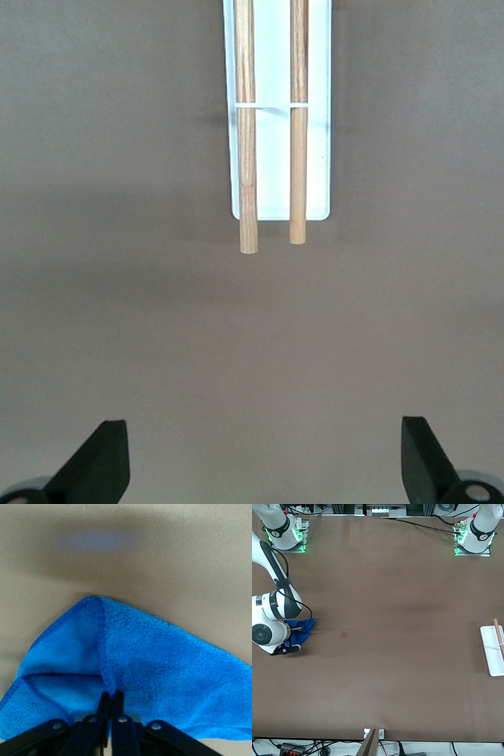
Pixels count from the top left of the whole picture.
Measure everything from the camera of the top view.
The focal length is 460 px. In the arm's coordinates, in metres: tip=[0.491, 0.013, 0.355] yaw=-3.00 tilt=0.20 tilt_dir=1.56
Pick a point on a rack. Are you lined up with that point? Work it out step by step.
Rack: at (269, 104)
Going straight down, the gripper lands at: (292, 240)
Gap right in the picture ≈ -0.023 m
Gap up in the picture ≈ 0.117 m
Picture right, in the arm's axes = (cos(yaw), sin(yaw)) = (cos(-3.00), sin(-3.00)) = (-0.990, -0.141)
Picture up, in the arm's axes = (-sin(yaw), cos(yaw)) = (0.141, -0.990)
Move = gap right × picture right + gap up × picture up = -0.023 × (-0.990, -0.141) + 0.117 × (0.141, -0.990) = (0.039, -0.113) m
New position = tip + move = (0.491, 0.013) + (0.039, -0.113) = (0.530, -0.100) m
Distance to move = √(0.039² + (-0.113)²) = 0.120 m
Lined up (within 0.02 m)? 0.120 ≥ 0.02, so no
